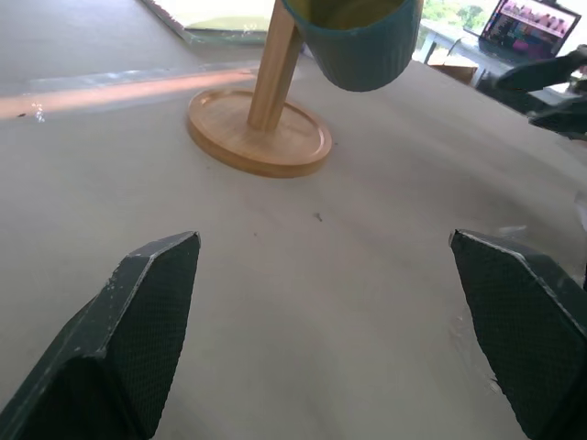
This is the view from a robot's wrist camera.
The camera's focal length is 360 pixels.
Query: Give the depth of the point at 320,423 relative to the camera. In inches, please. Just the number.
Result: 5.5
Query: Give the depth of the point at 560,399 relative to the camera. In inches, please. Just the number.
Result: 2.4
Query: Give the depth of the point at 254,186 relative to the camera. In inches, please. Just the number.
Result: 10.1
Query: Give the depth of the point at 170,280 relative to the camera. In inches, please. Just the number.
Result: 3.1
